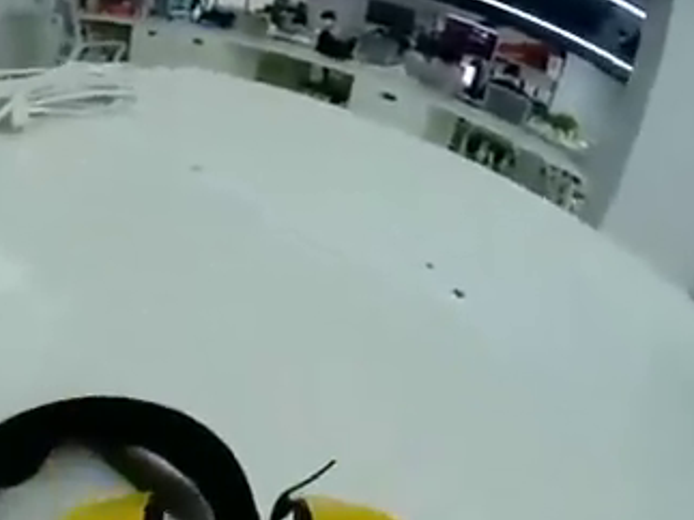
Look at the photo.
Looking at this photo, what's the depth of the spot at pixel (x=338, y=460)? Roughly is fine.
15 centimetres

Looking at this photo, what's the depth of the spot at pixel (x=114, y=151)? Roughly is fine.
34 centimetres

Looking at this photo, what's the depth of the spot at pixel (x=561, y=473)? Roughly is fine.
18 centimetres

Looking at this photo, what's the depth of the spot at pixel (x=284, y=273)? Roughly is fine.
25 centimetres

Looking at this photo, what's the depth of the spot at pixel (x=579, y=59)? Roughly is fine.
406 centimetres

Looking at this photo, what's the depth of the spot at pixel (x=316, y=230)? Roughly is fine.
31 centimetres

